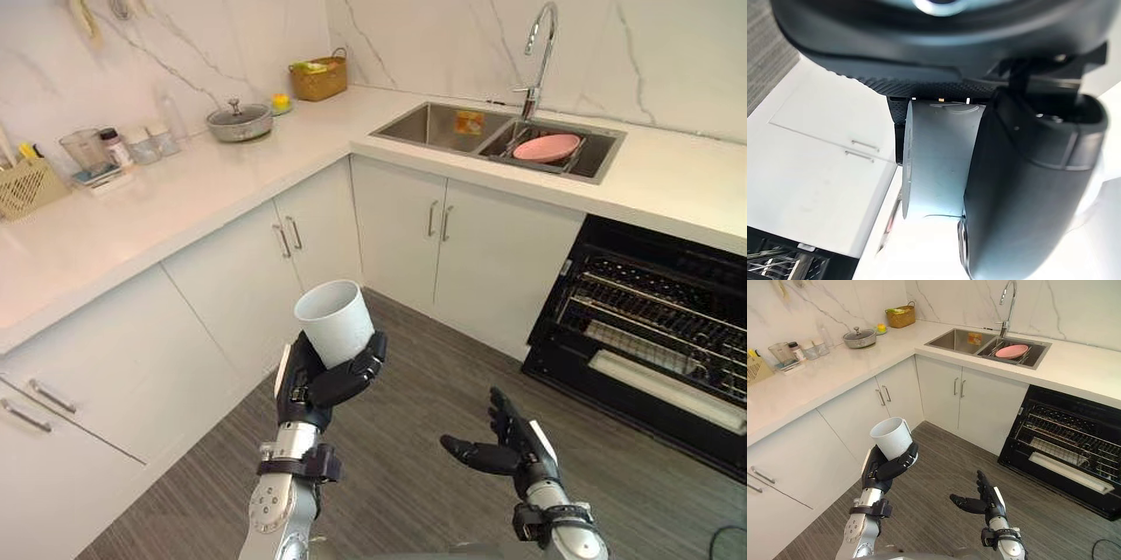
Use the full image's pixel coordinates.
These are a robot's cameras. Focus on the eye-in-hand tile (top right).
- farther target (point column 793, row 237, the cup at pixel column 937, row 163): point column 793, row 237
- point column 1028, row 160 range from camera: 4.4 cm
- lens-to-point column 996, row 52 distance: 4.5 cm
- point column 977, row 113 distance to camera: 7.8 cm
